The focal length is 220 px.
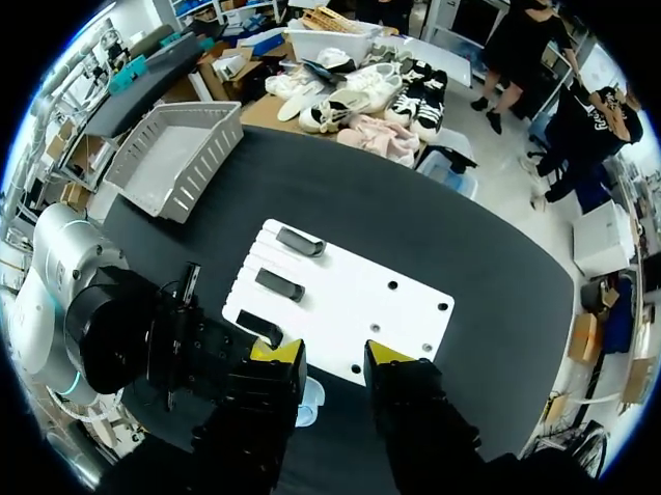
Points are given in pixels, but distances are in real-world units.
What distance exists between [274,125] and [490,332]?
0.861 metres

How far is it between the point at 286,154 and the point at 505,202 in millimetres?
1553

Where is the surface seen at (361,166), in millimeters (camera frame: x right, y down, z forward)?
(51, -136, 347)

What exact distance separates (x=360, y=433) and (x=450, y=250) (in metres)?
0.309

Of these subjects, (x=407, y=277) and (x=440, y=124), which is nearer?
(x=407, y=277)

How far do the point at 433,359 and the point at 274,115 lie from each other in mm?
883

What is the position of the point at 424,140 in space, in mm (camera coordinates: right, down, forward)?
(323, -376, 645)

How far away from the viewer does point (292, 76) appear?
703 millimetres

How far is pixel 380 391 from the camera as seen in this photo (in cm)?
7.1

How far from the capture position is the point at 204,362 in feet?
0.397

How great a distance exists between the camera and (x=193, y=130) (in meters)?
0.403

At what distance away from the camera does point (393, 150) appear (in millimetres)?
564

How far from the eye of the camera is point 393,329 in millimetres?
265

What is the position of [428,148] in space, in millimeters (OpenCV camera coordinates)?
(533, -554, 1039)

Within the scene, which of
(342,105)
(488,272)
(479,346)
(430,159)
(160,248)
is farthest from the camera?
(430,159)

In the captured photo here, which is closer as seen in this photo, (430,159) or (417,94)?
(417,94)

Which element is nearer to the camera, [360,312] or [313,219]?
[360,312]

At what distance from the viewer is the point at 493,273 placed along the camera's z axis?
0.289 m

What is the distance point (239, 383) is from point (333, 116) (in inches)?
28.93

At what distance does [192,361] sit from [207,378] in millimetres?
16

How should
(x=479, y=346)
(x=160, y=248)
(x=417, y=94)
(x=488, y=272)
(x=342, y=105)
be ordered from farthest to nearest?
(x=417, y=94) > (x=342, y=105) > (x=160, y=248) > (x=488, y=272) > (x=479, y=346)

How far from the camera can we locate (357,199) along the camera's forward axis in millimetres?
328

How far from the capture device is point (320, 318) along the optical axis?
273 millimetres
